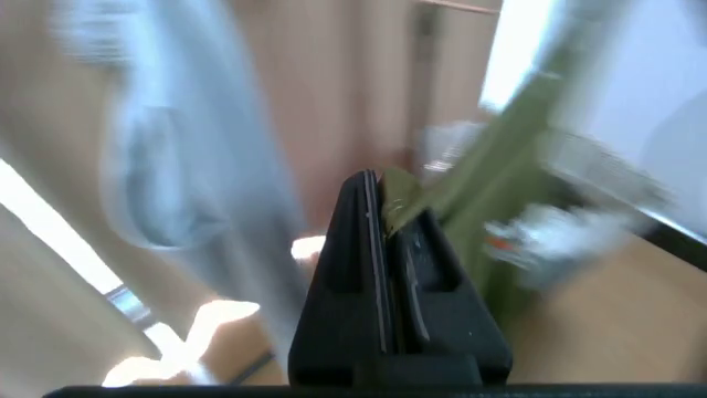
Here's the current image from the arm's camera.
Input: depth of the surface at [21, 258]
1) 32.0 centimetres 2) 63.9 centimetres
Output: 2) 63.9 centimetres
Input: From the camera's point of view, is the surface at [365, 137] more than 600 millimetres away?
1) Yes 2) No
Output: 1) Yes
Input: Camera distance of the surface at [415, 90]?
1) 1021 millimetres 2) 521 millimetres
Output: 1) 1021 millimetres
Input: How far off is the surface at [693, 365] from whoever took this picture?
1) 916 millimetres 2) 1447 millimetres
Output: 1) 916 millimetres
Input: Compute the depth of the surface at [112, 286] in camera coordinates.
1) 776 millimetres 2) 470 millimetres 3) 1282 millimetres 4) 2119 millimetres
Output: 1) 776 millimetres
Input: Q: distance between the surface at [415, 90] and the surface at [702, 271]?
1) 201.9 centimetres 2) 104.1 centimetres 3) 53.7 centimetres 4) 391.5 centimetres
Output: 2) 104.1 centimetres
